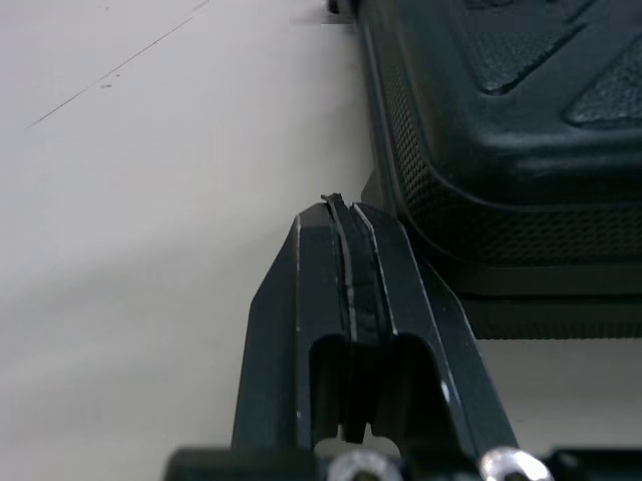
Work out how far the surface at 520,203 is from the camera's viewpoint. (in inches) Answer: 2.4 in
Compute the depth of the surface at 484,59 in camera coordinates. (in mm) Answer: 72 mm
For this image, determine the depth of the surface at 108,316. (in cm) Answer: 10.6 cm
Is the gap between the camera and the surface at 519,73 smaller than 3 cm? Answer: No
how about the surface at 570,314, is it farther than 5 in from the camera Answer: No
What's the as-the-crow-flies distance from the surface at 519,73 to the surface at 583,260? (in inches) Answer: 1.3 in
